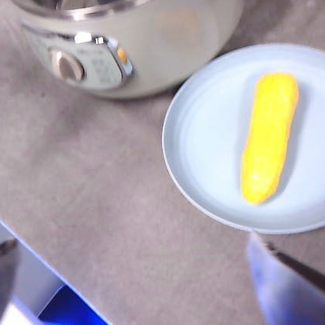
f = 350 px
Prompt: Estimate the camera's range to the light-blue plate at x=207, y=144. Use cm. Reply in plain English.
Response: In this image, the depth of the light-blue plate at x=207, y=144 is roughly 36.0 cm.

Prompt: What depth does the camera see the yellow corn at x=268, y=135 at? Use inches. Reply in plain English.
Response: From the lens, the yellow corn at x=268, y=135 is about 12.4 in away.

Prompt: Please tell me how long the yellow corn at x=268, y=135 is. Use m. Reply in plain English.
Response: Measured end to end, the yellow corn at x=268, y=135 is approximately 0.127 m.

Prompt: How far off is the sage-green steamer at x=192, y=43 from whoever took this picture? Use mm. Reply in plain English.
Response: From the lens, the sage-green steamer at x=192, y=43 is about 336 mm away.

